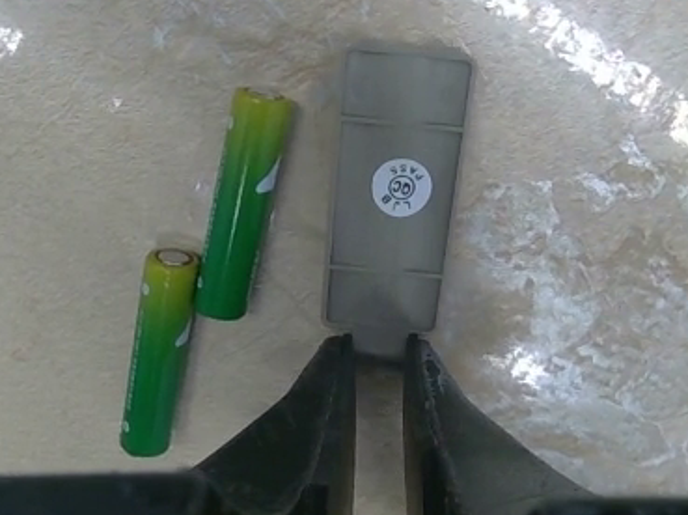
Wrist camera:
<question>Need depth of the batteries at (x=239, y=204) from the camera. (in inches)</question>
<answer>That's 5.2 in.</answer>
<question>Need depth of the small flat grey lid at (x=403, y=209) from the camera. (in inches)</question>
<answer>That's 5.4 in.</answer>
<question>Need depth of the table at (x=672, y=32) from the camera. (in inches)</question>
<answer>That's 5.0 in.</answer>
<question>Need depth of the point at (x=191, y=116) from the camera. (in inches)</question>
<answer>That's 5.4 in.</answer>
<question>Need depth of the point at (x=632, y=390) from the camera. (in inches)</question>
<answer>That's 6.0 in.</answer>
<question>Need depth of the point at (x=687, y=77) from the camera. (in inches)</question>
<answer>That's 5.1 in.</answer>
